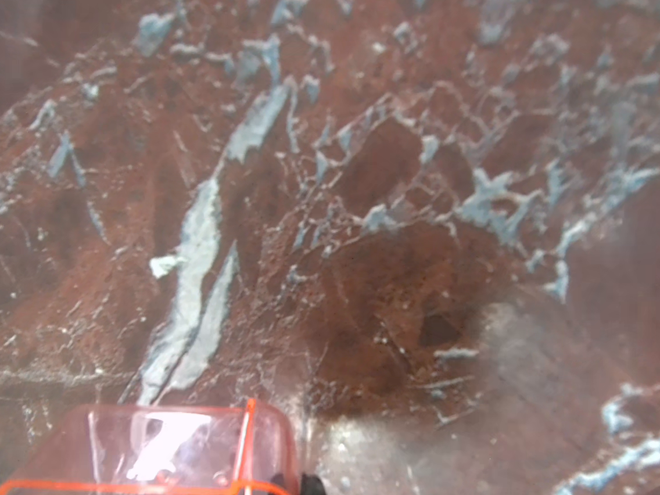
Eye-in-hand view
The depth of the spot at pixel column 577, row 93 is 8.7 cm.
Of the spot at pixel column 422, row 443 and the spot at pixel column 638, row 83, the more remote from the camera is the spot at pixel column 422, row 443.
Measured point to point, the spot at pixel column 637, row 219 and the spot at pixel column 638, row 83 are 2.5 cm apart.
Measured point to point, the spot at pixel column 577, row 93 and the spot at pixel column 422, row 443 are 8.5 cm apart.
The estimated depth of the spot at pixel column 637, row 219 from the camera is 9.0 cm.
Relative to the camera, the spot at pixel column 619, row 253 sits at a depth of 9.2 cm.
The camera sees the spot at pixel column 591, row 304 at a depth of 9.5 cm.
